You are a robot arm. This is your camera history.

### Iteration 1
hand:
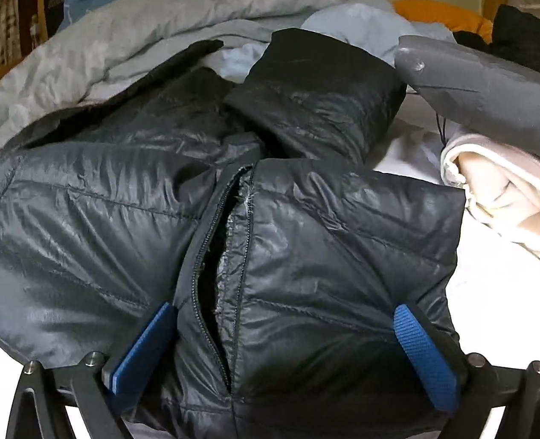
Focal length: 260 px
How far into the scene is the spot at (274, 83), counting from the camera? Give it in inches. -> 10 inches

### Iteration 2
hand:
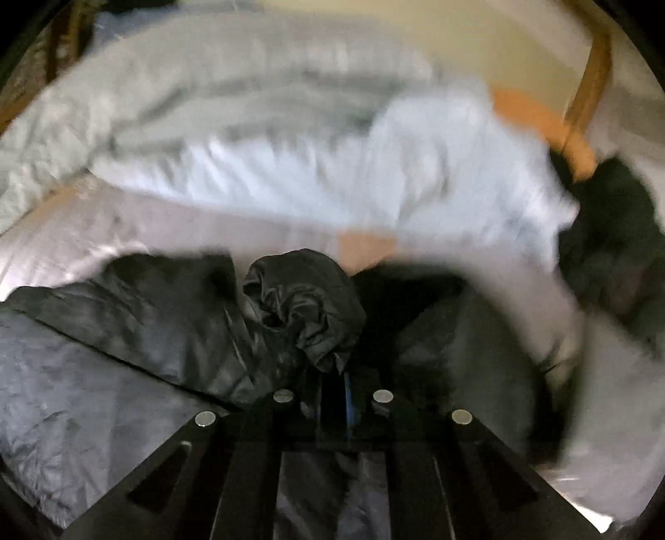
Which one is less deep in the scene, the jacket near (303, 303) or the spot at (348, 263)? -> the jacket near (303, 303)
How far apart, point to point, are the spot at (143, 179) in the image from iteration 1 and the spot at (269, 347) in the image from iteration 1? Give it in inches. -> 4 inches
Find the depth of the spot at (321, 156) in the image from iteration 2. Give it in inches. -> 11 inches
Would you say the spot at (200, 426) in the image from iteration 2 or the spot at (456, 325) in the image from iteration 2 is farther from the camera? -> the spot at (456, 325) in the image from iteration 2
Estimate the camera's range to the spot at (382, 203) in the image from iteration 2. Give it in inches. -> 12 inches
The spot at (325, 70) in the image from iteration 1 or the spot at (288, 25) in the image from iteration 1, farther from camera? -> the spot at (288, 25) in the image from iteration 1
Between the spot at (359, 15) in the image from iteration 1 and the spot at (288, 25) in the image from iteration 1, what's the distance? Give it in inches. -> 7 inches
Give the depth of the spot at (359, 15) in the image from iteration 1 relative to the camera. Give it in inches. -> 16 inches
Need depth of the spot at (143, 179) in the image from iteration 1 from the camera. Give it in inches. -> 5 inches
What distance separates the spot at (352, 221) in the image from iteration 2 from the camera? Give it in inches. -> 12 inches
